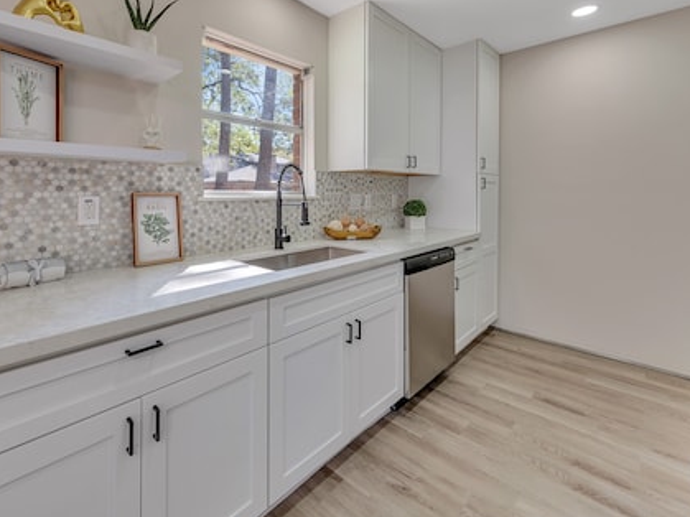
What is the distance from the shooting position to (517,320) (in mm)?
3416

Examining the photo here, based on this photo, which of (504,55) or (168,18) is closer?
(168,18)

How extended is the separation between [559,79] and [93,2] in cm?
314

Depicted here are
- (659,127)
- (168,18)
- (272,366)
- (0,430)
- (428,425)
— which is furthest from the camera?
(659,127)

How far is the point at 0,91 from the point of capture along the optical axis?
3.68 ft

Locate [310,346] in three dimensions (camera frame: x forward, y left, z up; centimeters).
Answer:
(153, 15, -35)

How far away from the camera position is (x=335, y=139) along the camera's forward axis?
2.53m

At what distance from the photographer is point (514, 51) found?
10.7 feet

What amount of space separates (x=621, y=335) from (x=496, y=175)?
151 centimetres

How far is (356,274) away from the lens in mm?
1766

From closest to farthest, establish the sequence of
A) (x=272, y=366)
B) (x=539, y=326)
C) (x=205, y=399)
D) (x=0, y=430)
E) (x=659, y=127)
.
(x=0, y=430)
(x=205, y=399)
(x=272, y=366)
(x=659, y=127)
(x=539, y=326)

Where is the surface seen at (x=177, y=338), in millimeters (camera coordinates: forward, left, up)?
(1043, 483, -227)

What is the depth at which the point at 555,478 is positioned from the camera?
177cm

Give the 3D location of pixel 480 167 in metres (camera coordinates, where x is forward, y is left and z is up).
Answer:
(3.05, -1.03, 0.72)

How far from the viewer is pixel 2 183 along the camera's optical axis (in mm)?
1188

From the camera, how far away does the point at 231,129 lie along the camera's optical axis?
203 cm

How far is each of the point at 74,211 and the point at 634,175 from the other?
11.2ft

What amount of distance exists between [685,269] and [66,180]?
11.8 feet

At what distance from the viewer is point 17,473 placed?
765 mm

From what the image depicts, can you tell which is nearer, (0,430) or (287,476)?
(0,430)

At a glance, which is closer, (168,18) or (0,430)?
(0,430)

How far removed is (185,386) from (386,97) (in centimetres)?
218

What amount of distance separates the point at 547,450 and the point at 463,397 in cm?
54
